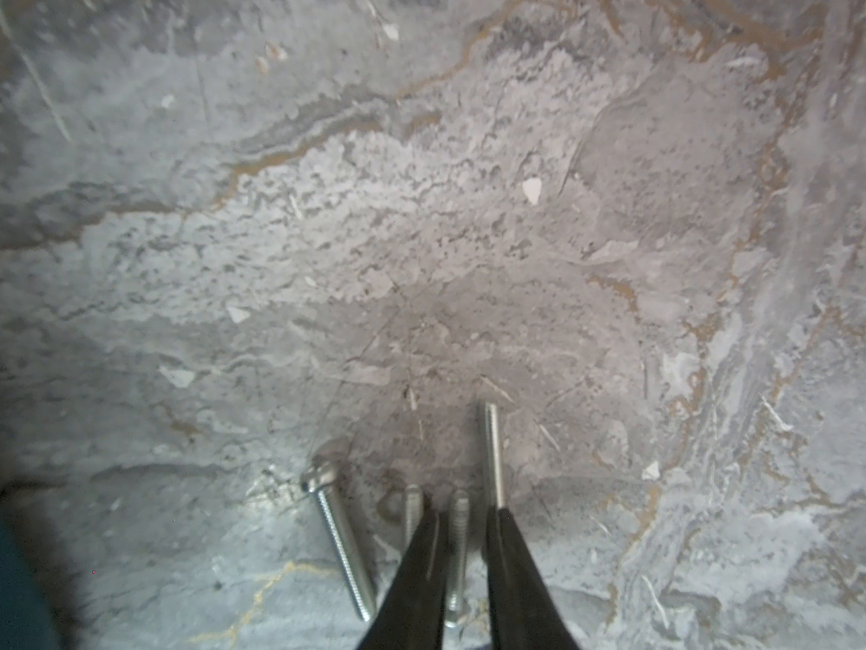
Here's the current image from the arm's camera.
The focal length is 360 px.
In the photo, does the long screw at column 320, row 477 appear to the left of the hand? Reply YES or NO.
YES
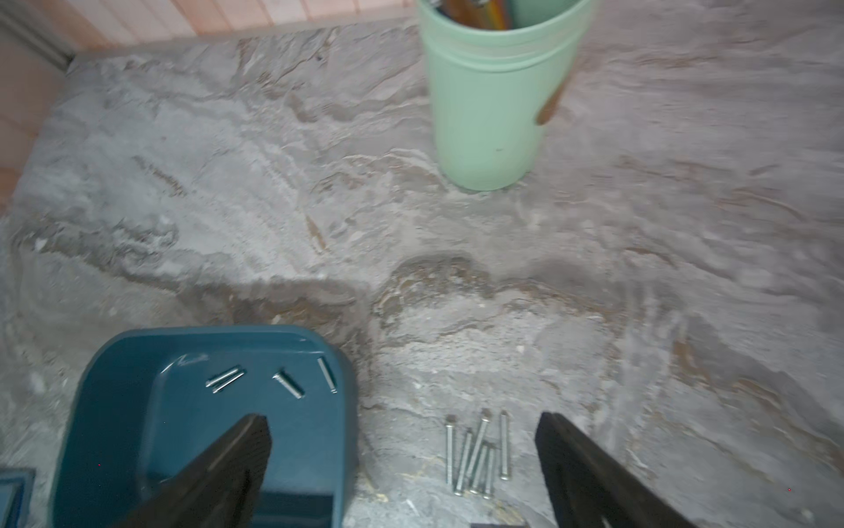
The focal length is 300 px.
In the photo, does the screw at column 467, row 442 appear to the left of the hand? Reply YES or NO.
NO
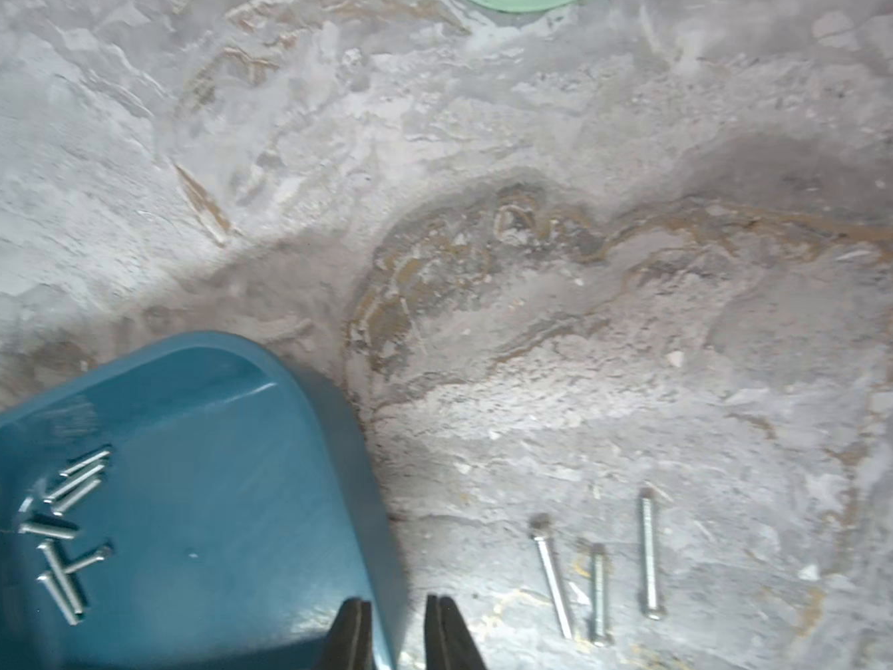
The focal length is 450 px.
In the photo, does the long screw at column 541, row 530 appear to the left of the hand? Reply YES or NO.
NO
